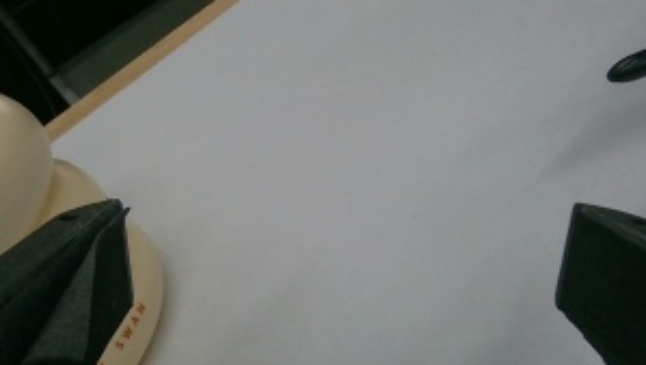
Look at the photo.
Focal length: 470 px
camera-to-pixel (485,264) distance (cm) = 15.4
closer one (pixel (536,275), pixel (230,322)) = pixel (536,275)
pixel (167,188) z distance from camera (cm) = 24.4
pixel (111,193) depth value (cm) = 25.9
distance pixel (260,322) to pixel (167,188) (cm) = 10.9
pixel (478,119)/pixel (260,322) closer to camera = pixel (260,322)
straight-line distance pixel (230,322) to pixel (478,119) (cm) = 13.1
